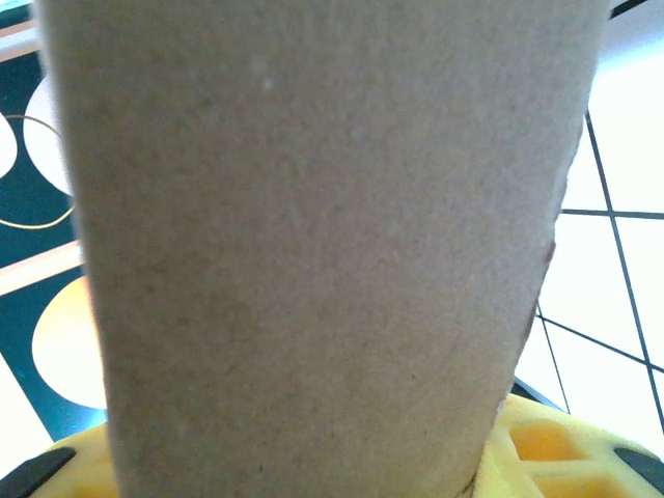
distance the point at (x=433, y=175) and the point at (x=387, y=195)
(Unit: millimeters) 7
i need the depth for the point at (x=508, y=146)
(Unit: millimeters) 54
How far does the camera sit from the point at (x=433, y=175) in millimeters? 51
